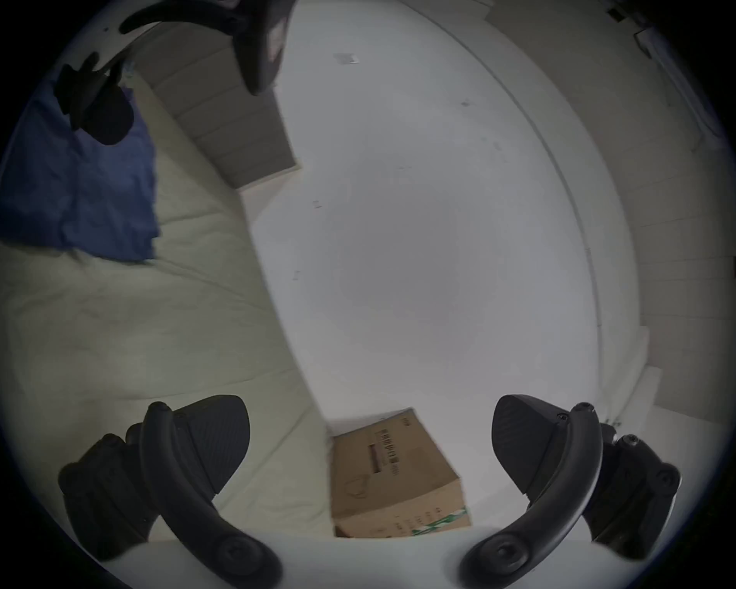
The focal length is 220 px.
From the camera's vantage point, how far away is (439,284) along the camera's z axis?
3.841 ft

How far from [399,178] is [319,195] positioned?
1.561 feet

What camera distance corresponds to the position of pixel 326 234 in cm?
110.7

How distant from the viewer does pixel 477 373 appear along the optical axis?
117.2cm

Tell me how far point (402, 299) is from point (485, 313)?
529 millimetres

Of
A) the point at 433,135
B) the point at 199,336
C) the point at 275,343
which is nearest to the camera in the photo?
the point at 199,336

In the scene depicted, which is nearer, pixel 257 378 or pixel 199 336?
pixel 199 336

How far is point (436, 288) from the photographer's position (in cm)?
116.7

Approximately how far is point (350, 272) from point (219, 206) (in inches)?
27.01

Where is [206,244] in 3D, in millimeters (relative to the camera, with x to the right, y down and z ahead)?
(-455, -141, 499)

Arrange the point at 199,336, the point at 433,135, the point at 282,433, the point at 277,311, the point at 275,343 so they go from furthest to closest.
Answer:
the point at 433,135 > the point at 277,311 > the point at 275,343 > the point at 282,433 > the point at 199,336

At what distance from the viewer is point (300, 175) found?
3.592ft

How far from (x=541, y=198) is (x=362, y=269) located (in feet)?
5.340

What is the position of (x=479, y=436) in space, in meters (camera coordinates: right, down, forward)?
(0.751, 0.952, 1.149)

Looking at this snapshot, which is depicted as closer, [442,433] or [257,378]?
[257,378]

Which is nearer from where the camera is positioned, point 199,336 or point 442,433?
point 199,336

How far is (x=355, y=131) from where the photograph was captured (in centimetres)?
114.6

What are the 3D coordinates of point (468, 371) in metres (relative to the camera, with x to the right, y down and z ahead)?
(0.602, 0.458, 1.169)

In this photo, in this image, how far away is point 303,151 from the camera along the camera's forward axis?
109.9 cm

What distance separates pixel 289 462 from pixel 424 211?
1320mm

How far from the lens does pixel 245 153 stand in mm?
732

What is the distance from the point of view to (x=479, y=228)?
1219mm

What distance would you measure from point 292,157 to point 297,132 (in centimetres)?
39.8
